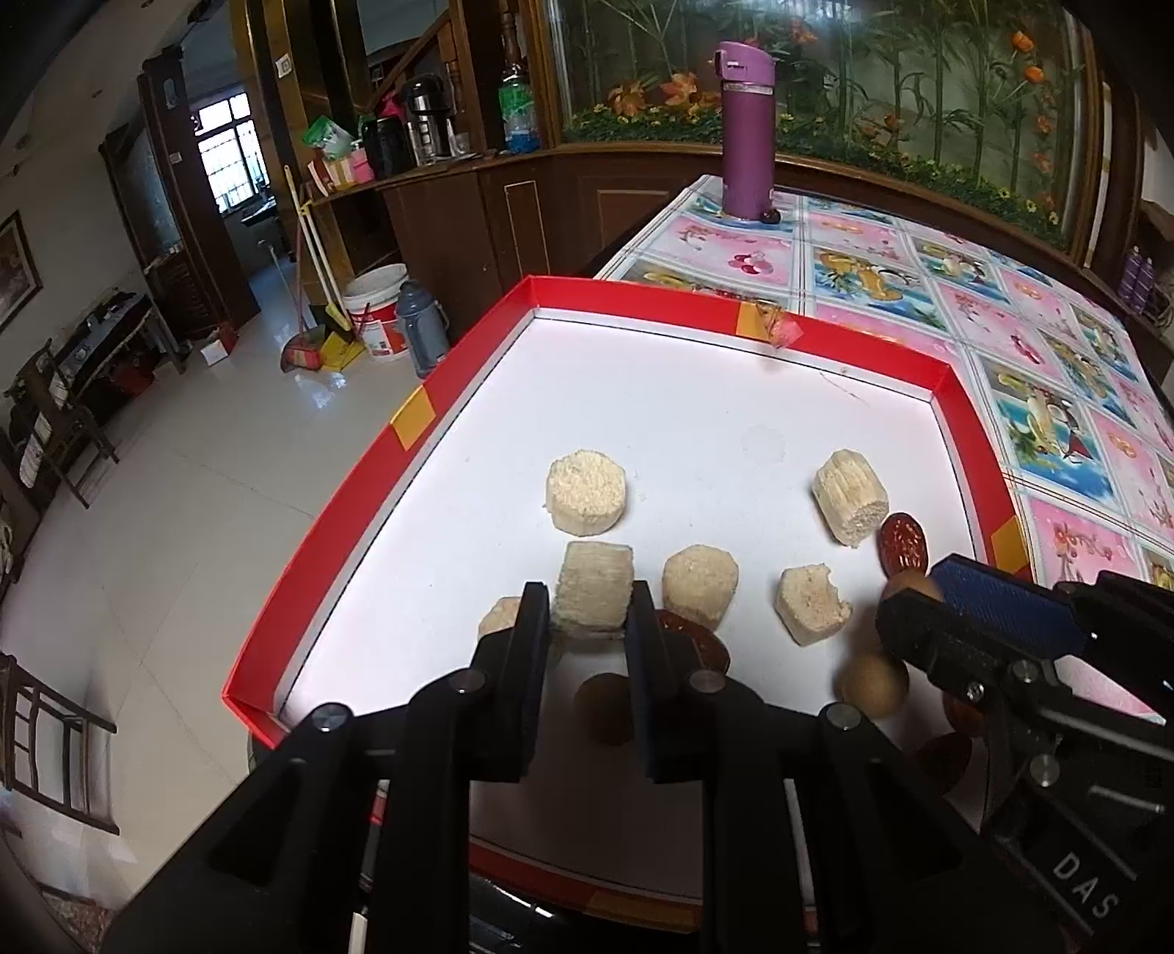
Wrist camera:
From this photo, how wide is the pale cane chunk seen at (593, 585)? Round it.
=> around 2 cm
